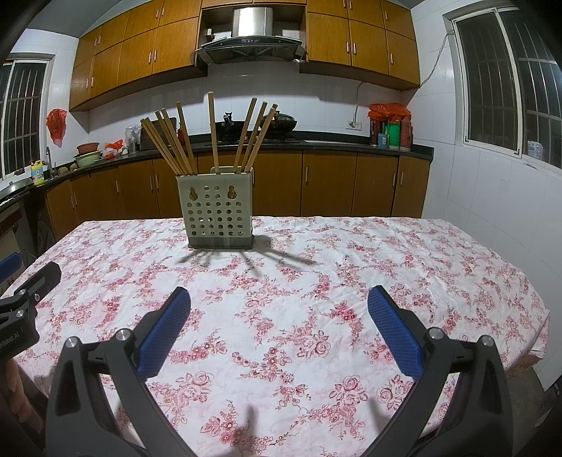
A string stretched from the surface at (380,101) to the surface at (363,61) would measure 1.9 ft.
The camera is separated from the surface at (357,179) by 5.1 ft.
Of the surface at (332,231) and the surface at (361,328), the camera is farther from the surface at (332,231).
By my estimate, the surface at (380,101) is 5.9 ft from the camera.
